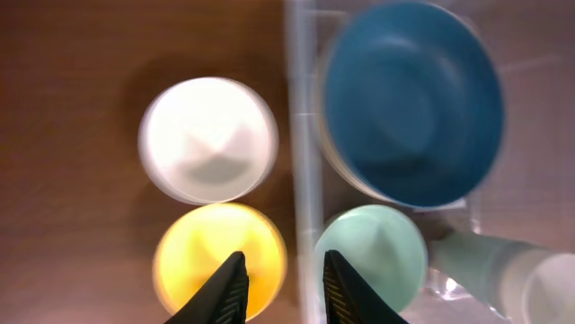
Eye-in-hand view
The forward distance from the fingertips along the tool axis to the yellow bowl @ (222, 229) is 7.3 in.
Seen from the camera, the dark blue bowl @ (414, 116) lies at a depth of 13.0 in.
To grasp the dark blue bowl @ (414, 116), the jaws have to slide right.
